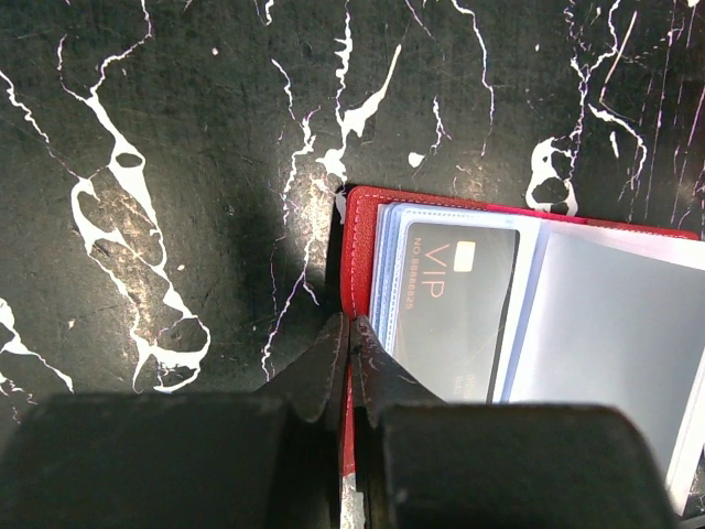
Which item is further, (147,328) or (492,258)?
(492,258)

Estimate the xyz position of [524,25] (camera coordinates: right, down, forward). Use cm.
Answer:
(6.4, -9.0, 15.8)

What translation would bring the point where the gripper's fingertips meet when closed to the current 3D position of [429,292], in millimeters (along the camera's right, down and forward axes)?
(30, -10, 14)

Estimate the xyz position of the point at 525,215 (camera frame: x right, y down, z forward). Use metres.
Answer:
(0.070, -0.022, 0.174)

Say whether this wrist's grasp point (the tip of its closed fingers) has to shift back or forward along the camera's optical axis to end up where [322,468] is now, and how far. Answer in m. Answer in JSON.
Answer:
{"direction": "back", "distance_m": 0.094}

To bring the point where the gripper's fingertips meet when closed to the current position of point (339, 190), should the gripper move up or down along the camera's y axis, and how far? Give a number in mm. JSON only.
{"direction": "up", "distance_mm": 47}

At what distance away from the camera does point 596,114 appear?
17.5 centimetres

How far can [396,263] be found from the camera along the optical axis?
0.15 meters

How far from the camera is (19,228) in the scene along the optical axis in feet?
0.43

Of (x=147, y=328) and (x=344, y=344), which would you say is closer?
(x=344, y=344)

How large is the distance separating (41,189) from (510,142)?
0.16 meters

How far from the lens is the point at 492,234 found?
0.17 metres

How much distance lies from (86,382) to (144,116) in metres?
0.09

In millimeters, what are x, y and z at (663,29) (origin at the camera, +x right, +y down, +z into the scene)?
(126, -98, 174)

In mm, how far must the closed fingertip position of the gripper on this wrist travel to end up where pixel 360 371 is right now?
56

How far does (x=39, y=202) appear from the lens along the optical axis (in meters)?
0.13

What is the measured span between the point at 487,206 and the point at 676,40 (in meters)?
0.11

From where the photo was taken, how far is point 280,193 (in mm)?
149

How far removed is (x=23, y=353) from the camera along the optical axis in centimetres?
13.9

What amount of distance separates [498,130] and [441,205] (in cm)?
3.8

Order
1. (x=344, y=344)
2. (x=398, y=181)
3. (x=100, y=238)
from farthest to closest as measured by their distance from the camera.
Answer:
(x=398, y=181) > (x=100, y=238) > (x=344, y=344)

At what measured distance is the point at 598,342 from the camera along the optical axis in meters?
0.17

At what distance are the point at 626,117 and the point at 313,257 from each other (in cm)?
14.4

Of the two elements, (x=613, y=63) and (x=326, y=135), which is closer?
(x=326, y=135)

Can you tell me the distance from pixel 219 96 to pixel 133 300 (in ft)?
0.24

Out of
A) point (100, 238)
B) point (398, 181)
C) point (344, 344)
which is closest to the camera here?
point (344, 344)

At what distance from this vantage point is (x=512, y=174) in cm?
17.1
